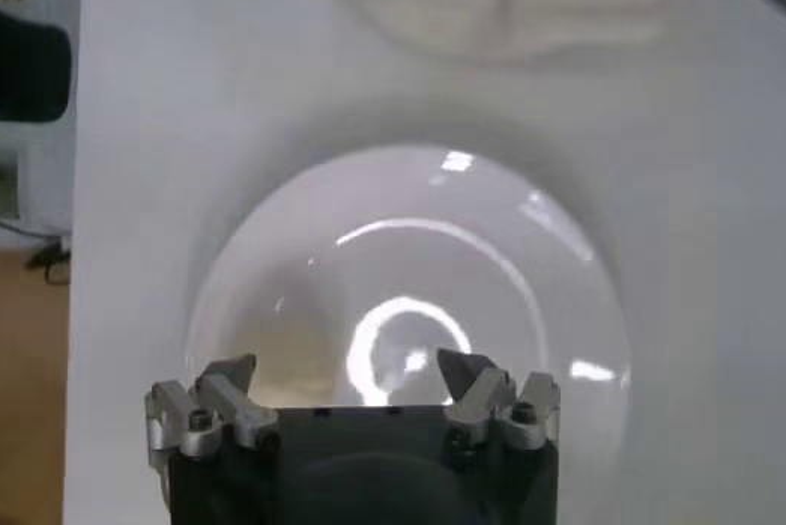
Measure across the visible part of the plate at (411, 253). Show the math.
Real size ~ 30.5 cm
Opposite edges: (240, 227), (629, 381)
Apparent size = sqrt((629 - 240)**2 + (381 - 227)**2) = 418 px
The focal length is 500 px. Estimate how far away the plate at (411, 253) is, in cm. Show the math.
Depth = focal length * real size / apparent size = 500 * 30.5 / 418 = 36.5 cm
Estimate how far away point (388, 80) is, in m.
0.38
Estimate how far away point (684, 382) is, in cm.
38.6
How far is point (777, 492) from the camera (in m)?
0.39
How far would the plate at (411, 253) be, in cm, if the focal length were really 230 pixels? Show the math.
Depth = focal length * real size / apparent size = 230 * 30.5 / 418 = 16.8 cm
